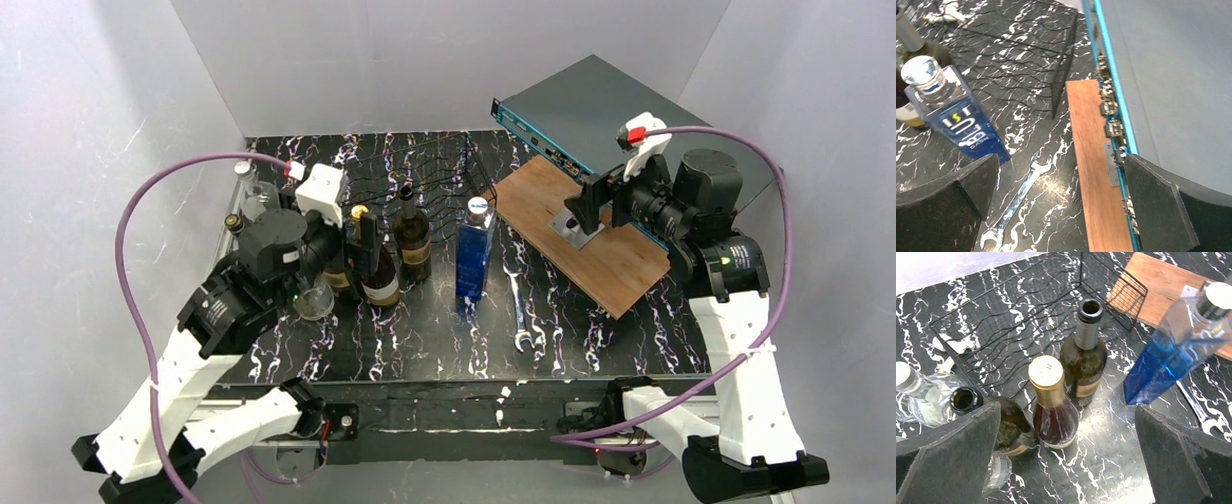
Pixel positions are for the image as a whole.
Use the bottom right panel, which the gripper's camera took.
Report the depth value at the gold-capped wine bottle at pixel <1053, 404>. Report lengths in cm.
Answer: approximately 22.4 centimeters
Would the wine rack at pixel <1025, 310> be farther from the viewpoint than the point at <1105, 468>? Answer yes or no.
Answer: yes
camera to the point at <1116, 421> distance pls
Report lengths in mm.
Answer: approximately 488 millimeters
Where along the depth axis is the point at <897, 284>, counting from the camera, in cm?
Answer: approximately 60.4 centimeters
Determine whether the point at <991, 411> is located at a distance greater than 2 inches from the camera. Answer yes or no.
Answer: yes
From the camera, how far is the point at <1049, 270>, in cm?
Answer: approximately 65.4 centimeters
